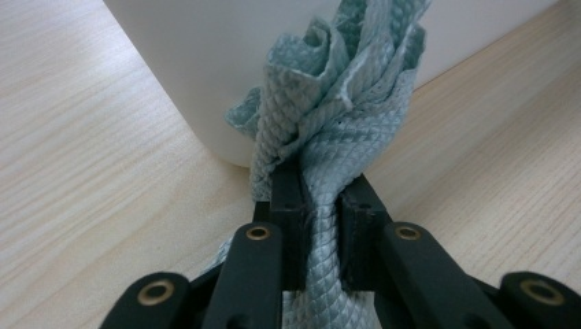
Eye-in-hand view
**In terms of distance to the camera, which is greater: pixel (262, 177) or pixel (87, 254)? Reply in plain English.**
Of pixel (262, 177) and pixel (87, 254), the one with the larger depth is pixel (87, 254).

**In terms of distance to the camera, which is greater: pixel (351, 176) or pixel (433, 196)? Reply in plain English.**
Of pixel (351, 176) and pixel (433, 196), the one with the larger depth is pixel (433, 196).

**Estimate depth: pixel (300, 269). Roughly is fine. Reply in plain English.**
Looking through the camera, pixel (300, 269) is about 8 cm away.

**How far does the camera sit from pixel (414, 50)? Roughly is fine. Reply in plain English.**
The z-distance from the camera to pixel (414, 50) is 8 cm.

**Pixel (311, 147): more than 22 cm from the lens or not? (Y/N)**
N

